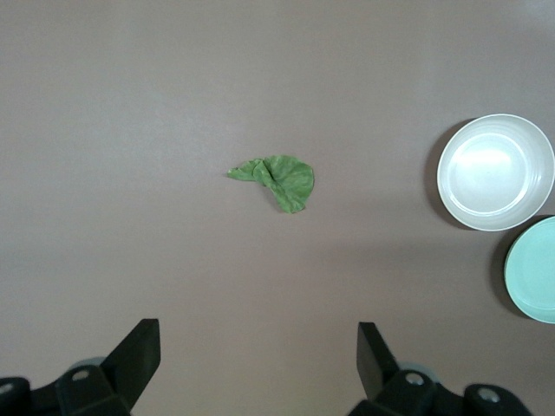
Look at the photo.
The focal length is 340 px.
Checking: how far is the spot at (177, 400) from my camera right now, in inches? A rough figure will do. 25 inches.
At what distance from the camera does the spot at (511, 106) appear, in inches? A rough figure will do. 23 inches.
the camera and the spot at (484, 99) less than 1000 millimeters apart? Yep.
